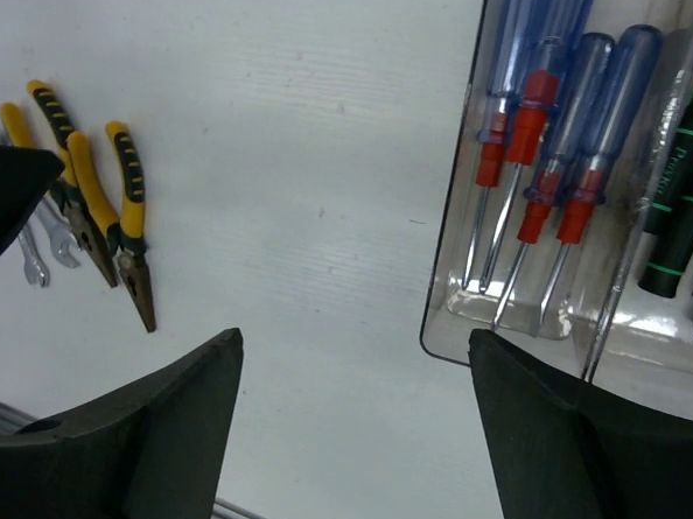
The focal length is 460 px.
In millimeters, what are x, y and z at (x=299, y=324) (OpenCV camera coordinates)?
(-34, 46, 325)

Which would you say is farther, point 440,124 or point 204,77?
point 204,77

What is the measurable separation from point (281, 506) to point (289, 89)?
31.6 cm

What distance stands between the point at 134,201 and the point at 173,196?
2.8 centimetres

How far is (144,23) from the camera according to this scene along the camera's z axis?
1.046 feet

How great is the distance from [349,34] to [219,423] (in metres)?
0.23

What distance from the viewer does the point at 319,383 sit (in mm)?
330

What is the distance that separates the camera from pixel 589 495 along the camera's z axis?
7.2cm

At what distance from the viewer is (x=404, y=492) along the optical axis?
0.32 meters

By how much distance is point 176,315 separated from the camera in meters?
0.36

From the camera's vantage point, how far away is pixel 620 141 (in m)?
0.21

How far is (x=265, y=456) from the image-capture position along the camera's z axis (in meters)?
0.36

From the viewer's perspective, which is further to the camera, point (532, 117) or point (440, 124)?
point (440, 124)

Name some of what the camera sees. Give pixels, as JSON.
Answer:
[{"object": "clear bins", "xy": [448, 324]}]

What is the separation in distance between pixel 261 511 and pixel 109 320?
20.5 cm

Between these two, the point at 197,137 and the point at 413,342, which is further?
the point at 197,137

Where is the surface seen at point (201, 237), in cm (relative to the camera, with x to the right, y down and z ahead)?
(-10.6, -1.6, 34.0)

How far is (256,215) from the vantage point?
318 mm
